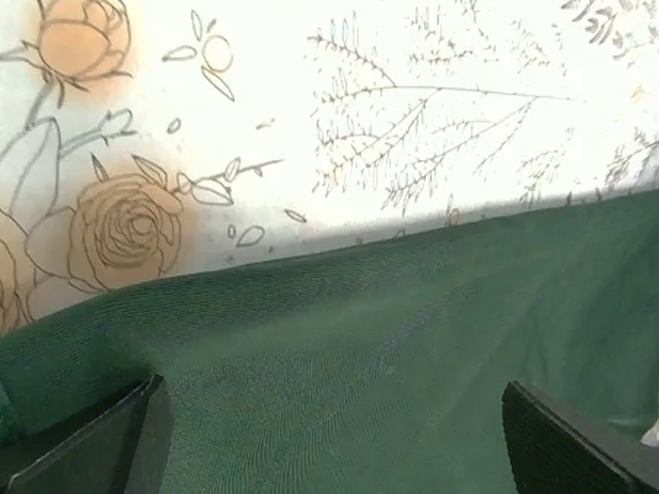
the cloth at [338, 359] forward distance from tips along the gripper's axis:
3.2 centimeters
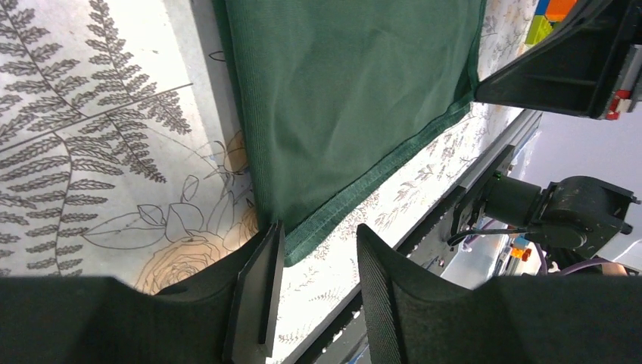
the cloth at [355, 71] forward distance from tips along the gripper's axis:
6.9 centimeters
